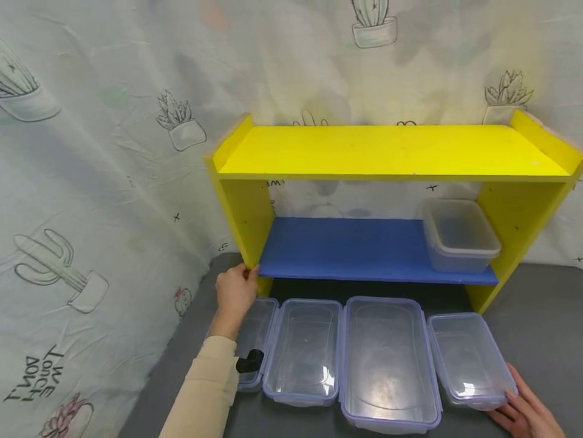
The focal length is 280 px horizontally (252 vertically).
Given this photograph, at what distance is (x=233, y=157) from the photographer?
0.47 m

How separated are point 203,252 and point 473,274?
2.155ft

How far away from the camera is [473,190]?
0.59m

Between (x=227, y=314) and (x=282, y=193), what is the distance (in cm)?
33.3

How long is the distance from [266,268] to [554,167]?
0.52m

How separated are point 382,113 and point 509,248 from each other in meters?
0.37

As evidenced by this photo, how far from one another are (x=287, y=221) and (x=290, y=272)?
0.17 meters

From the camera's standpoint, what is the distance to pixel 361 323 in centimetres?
54.4

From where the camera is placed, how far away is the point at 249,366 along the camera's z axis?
49.1cm

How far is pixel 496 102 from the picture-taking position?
47.0cm

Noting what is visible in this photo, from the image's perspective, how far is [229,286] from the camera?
20.97 inches

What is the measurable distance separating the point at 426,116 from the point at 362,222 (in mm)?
301

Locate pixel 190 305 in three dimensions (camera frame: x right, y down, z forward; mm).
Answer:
(-245, 237, 736)

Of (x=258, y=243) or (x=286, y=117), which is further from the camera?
(x=258, y=243)

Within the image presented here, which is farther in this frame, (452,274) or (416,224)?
(416,224)

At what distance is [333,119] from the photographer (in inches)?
21.46

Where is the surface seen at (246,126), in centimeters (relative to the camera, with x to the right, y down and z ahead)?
(-8.5, -19.7, 55.9)

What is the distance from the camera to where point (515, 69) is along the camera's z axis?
1.388 ft

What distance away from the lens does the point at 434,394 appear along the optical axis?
0.43 meters

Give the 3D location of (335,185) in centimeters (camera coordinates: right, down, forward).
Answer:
(10.2, -8.7, 65.2)
